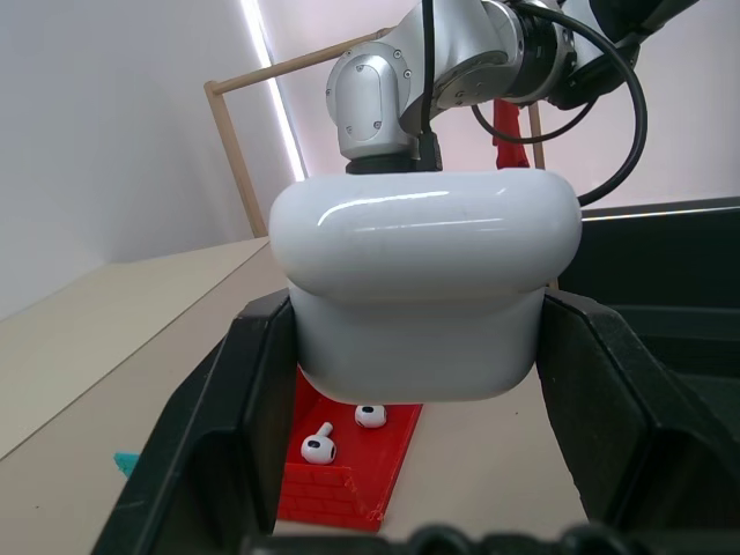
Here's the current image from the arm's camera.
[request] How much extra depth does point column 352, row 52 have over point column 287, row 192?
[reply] Just about 20.2 centimetres.
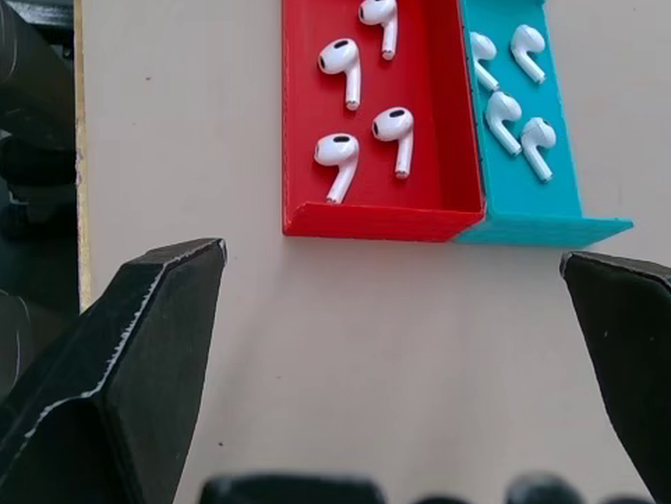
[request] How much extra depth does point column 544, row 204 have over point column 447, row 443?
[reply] Just about 4.6 centimetres.
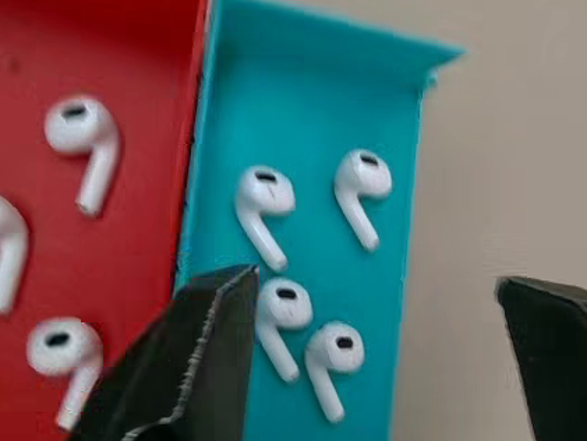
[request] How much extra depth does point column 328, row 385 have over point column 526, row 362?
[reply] Just about 7.6 centimetres.
